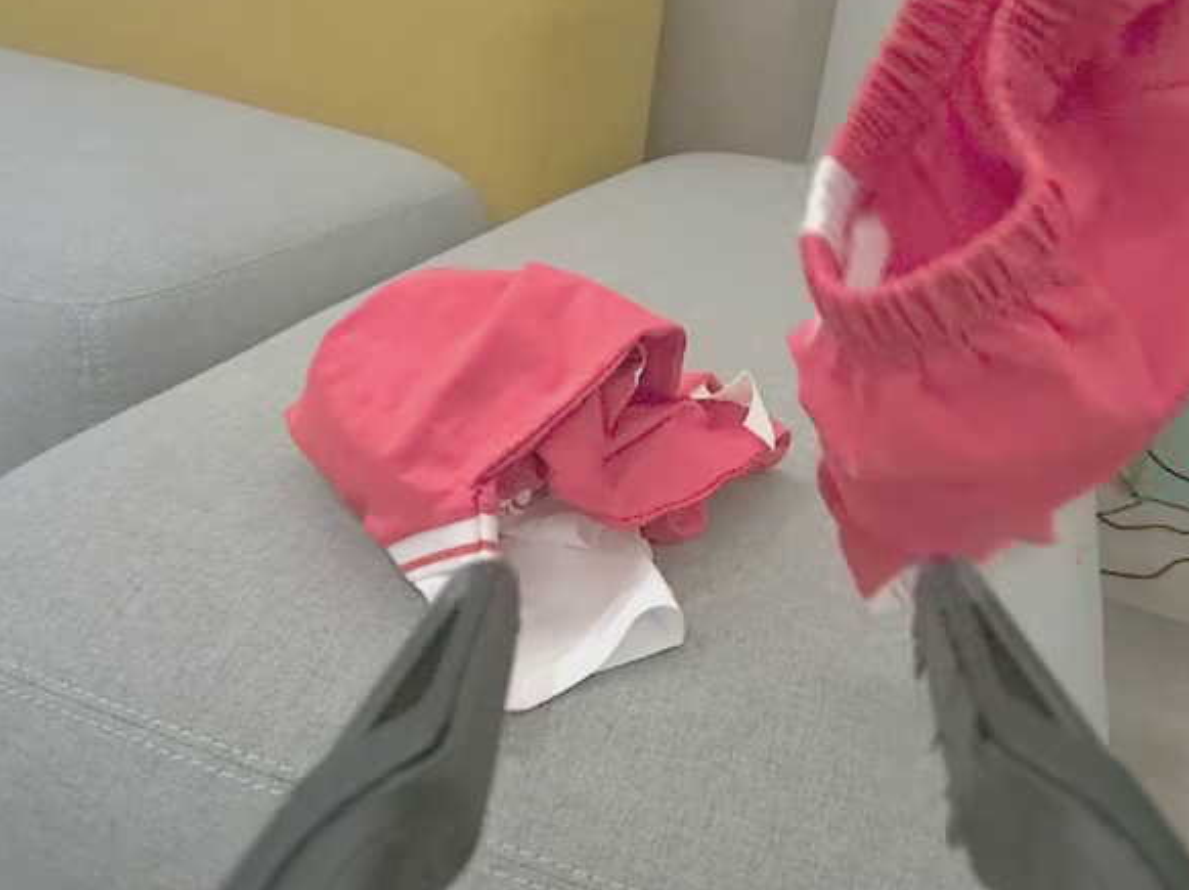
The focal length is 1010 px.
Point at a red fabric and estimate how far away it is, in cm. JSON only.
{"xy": [498, 383], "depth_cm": 39.0}
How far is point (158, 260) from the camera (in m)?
0.72
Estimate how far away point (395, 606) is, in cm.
41.0
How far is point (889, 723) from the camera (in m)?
0.40
